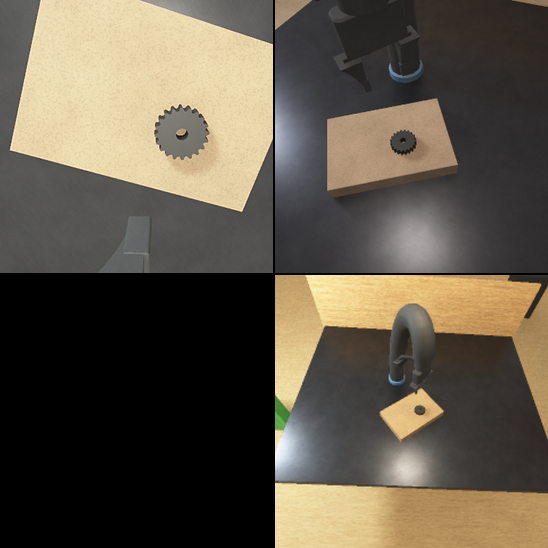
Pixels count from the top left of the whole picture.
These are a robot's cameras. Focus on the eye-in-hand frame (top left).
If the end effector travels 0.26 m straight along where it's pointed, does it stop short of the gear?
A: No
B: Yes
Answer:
A
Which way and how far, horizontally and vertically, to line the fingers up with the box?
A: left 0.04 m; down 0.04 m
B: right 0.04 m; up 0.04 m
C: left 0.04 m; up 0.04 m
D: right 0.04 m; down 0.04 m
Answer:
C
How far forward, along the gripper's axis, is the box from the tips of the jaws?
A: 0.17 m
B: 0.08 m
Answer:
A
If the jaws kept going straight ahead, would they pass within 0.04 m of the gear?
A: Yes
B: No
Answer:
A
